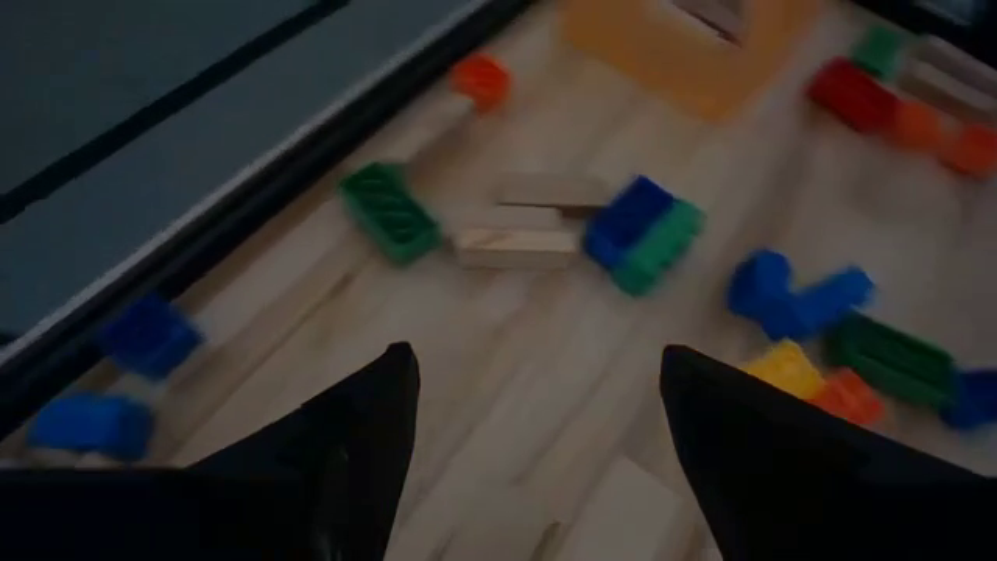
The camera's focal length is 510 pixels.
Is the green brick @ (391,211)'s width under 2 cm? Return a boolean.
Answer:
False
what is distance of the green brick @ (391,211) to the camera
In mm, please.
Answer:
305 mm.
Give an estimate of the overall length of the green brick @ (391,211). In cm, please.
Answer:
6.7 cm.
